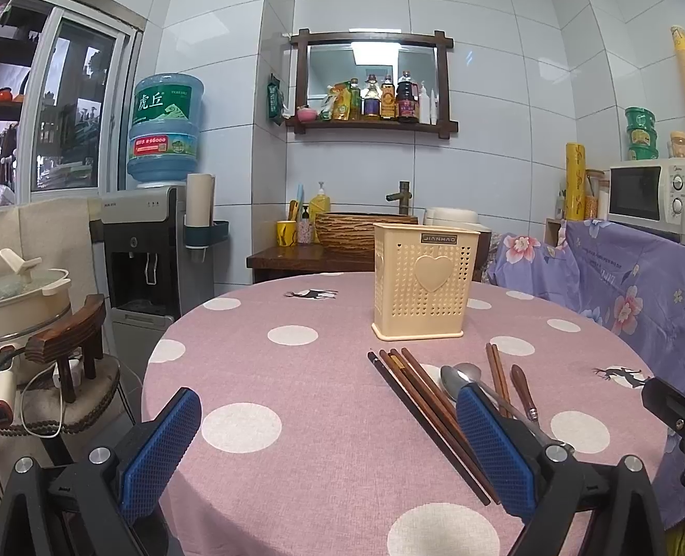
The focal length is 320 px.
**Seen from the camera, which is farther off, the surface at [288, 45] or the surface at [403, 515]?**
The surface at [288, 45]

**Seen from the camera, which is farther off, the surface at [418, 134] or the surface at [476, 319]?**
The surface at [418, 134]

**Seen from the camera, which is farther off, the surface at [330, 387] or the surface at [404, 183]?**
The surface at [404, 183]

**Estimate how far from the lens the surface at [503, 86] is. Measure in inches.**
47.2 in

**Straight-line distance, the surface at [418, 134] to the surface at [404, 183]? Measure in inches.**
10.5 in

